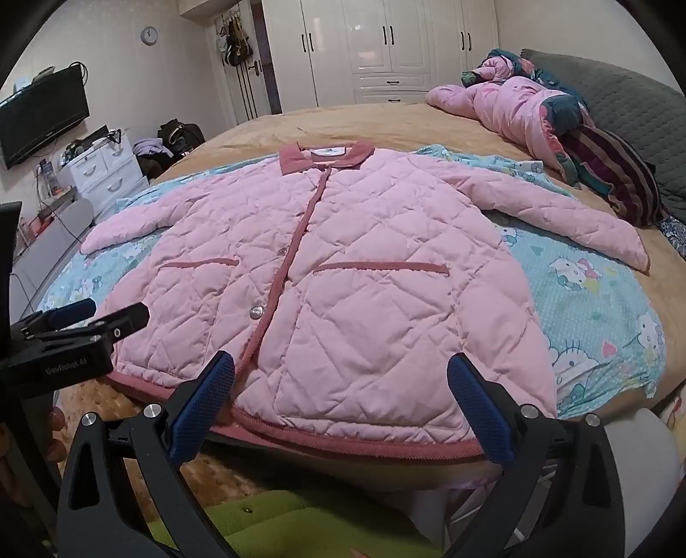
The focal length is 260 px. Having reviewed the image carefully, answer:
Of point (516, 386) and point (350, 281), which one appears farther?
point (350, 281)

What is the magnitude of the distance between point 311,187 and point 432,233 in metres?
0.261

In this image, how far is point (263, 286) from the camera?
0.898 feet

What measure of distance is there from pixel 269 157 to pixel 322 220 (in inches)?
16.98

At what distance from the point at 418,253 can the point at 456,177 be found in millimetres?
227

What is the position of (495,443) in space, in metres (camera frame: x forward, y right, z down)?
(0.060, 0.048, 0.050)

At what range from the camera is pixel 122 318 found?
0.109 m

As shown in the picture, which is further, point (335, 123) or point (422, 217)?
point (335, 123)

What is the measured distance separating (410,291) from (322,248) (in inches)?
4.90

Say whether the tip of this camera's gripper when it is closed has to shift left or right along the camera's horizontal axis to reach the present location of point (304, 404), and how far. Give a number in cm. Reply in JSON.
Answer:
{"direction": "left", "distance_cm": 2.9}

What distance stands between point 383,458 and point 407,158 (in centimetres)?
55.2

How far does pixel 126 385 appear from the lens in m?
0.209

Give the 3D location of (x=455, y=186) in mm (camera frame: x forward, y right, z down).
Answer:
(398, 194, -163)

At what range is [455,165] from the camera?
462 millimetres

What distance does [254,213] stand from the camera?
1.377ft

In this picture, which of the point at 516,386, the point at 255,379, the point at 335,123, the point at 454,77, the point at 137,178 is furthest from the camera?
the point at 454,77

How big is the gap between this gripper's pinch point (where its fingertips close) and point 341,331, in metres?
0.087

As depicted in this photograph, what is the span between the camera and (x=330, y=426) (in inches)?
6.82

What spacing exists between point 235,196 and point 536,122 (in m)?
0.811

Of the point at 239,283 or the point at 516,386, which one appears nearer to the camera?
the point at 516,386

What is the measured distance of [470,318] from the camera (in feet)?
0.676

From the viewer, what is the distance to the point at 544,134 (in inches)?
18.68

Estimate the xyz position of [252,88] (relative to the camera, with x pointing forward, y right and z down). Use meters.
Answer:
(2.360, -1.050, -2.281)

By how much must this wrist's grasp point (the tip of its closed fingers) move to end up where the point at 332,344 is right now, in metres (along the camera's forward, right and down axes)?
(0.079, -0.008, 0.014)

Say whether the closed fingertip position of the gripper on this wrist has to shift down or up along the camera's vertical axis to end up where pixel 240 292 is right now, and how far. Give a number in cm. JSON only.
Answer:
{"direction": "up", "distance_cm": 2.5}

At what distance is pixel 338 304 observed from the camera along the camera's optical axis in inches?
9.41

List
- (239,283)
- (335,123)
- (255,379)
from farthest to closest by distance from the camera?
1. (335,123)
2. (239,283)
3. (255,379)
